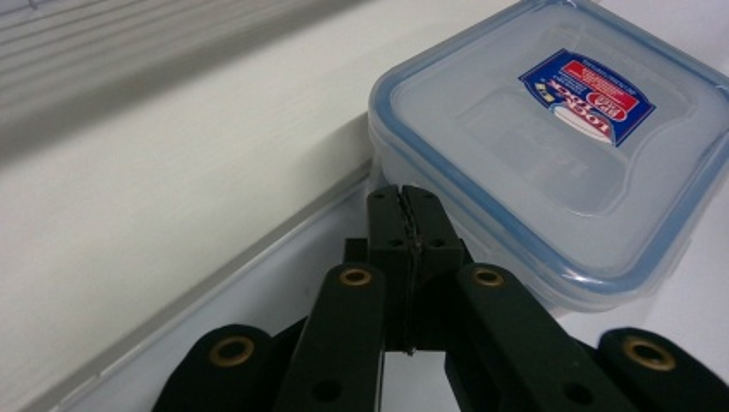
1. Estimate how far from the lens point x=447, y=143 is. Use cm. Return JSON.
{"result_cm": 10.5}
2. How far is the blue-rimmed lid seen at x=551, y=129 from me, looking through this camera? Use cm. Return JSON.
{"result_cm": 11.0}
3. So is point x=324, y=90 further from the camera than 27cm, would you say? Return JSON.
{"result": false}
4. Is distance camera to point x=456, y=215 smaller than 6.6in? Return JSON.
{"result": true}
